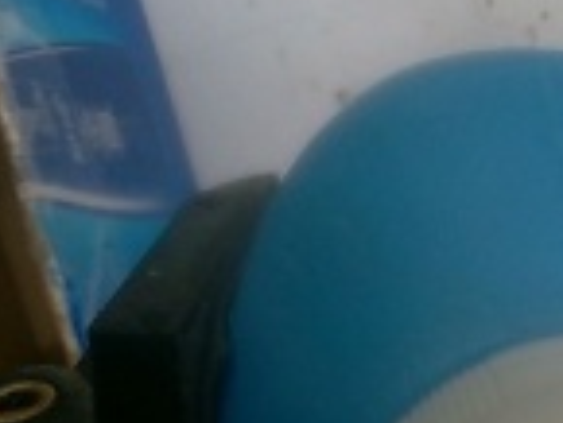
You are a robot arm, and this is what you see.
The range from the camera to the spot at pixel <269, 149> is 15.3 inches.
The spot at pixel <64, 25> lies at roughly 11.2 inches from the camera.
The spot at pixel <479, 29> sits 14.6 inches from the camera.
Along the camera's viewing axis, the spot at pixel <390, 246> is 3.0 inches out.
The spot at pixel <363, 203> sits 3.2 inches from the camera.
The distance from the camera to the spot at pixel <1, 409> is 3.0 inches.
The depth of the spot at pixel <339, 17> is 14.9 inches.
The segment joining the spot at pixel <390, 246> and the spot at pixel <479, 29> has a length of 12.4 inches.
